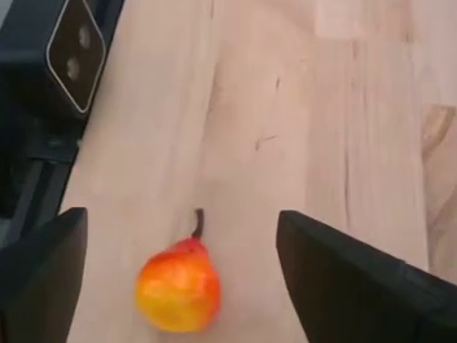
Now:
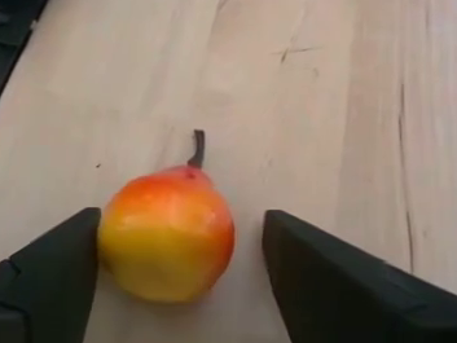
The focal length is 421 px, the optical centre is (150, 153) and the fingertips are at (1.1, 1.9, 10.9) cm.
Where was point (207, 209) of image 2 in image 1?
[202, 273]
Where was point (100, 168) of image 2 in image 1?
[135, 244]
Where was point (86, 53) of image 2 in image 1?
[117, 160]
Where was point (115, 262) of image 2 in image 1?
[147, 311]
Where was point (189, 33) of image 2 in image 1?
[188, 135]
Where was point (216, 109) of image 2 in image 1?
[211, 191]
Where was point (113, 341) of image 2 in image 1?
out of view
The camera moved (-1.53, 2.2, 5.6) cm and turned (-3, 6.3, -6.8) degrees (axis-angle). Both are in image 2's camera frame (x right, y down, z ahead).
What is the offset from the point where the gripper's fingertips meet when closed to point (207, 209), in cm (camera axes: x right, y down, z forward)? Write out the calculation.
Match in image 1: (202, 273)
Lens distortion: small
With the camera's turn undone = (202, 273) rotated by (3, -6.3, 6.8) degrees = (142, 251)
Shift in x = 142 - 207 = -65 px
Pixels from centre = 142 - 150 = -8 px
Depth = (focal length * move right - pixels from centre * move ahead) / shift = (421 * (-1.53) - (-8) * 5.6) / (-65) = (-644.13 - (-44.8)) / (-65) = -599.33 / (-65) = 9.2 cm
Right of the camera = (x - centre x) * depth / focal length = (207 - 150) * 9.2 / 421 = 1.2 cm
Down from the camera = (y - centre y) * depth / focal length = (209 - 153) * 9.2 / 421 = 1.2 cm
Offset = (right, down, depth) - fingertips = (1.2, 1.2, 9.2) - (1.1, 1.9, 10.9) = (0.1, -0.7, -1.7) cm
Between the fingers? maybe
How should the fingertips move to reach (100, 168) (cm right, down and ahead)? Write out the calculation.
Match in image 1: (135, 244)
Lens distortion: small
With the camera's turn undone = (135, 244) rotated by (3, -6.3, 6.8) degrees = (79, 217)
Shift in y = 217 - 168 = 49 px
Pixels from centre = 217 - 153 = 64 px
Depth = (focal length * move down - pixels from centre * move ahead) / shift = (421 * 2.2 - 64 * 5.6) / 49 = (926.2 - 358.4) / 49 = 567.8 / 49 = 11.6 cm
Right of the camera = (x - centre x) * depth / focal length = (100 - 150) * 11.6 / 421 = -1.4 cm
Down from the camera = (y - centre y) * depth / focal length = (168 - 153) * 11.6 / 421 = 0.4 cm
Offset = (right, down, depth) - fingertips = (-1.4, 0.4, 11.6) - (1.1, 1.9, 10.9) = (-2.5, -1.5, 0.7) cm
Between the fingers? maybe
